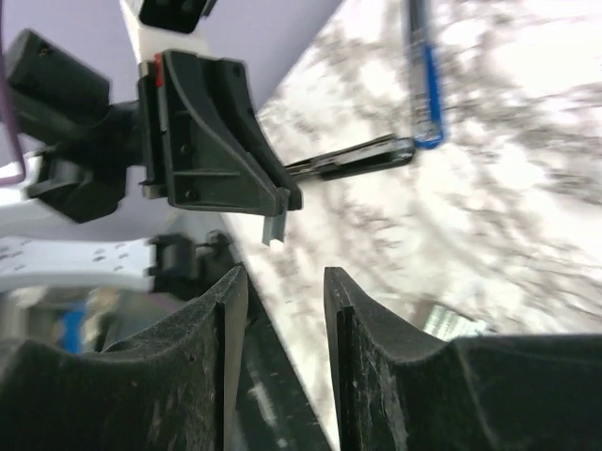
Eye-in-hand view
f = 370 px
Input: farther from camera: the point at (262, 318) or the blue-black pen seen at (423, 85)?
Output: the point at (262, 318)
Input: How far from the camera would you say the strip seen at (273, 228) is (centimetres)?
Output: around 23.1 cm
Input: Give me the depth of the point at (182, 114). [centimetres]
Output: around 23.7 cm
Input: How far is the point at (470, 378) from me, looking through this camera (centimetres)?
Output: around 3.4 cm
